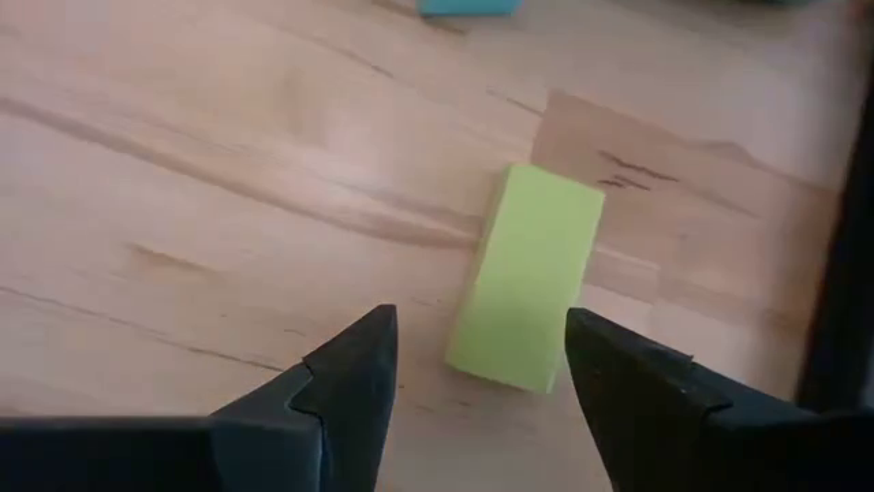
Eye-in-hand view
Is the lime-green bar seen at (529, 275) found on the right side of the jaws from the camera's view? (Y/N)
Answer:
Y
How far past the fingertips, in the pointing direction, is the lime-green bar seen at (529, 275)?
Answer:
1.5 cm
